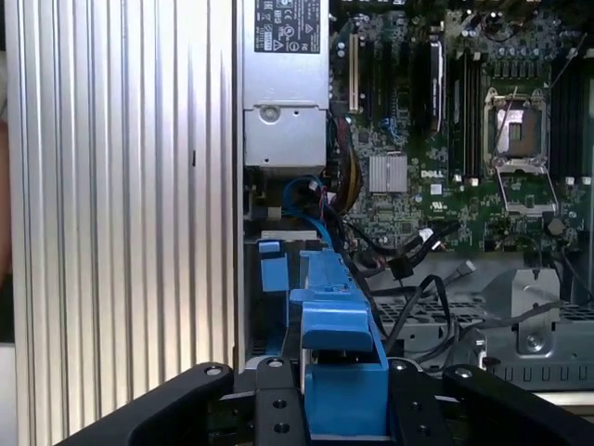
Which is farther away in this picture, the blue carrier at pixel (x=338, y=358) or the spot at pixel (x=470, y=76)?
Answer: The spot at pixel (x=470, y=76) is farther.
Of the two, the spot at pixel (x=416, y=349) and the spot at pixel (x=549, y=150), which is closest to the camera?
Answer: I'd say the spot at pixel (x=416, y=349).
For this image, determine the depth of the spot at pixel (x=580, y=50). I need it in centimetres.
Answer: Roughly 42.3 cm from the viewpoint.
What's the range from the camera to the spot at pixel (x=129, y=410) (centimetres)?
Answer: Close to 8.8 cm.
